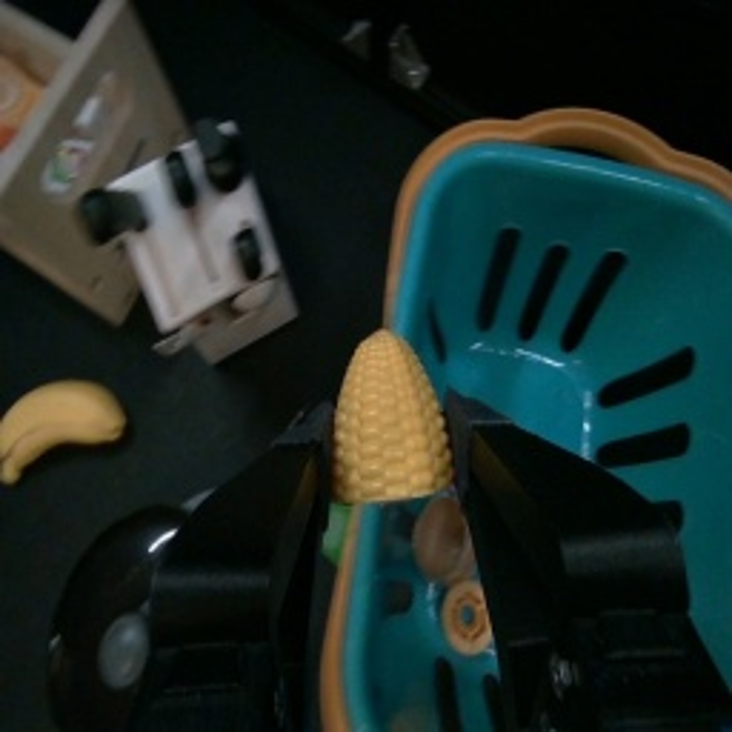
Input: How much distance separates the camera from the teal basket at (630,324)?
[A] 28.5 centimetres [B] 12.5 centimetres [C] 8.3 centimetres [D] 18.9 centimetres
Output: A
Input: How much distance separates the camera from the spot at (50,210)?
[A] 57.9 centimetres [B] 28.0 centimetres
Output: B
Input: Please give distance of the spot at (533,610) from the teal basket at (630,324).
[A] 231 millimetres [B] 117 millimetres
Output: A
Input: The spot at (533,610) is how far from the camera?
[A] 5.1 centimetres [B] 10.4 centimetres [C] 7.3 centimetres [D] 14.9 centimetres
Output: B
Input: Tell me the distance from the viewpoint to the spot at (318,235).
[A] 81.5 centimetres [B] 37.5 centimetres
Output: B
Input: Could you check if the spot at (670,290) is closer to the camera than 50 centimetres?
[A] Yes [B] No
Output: A
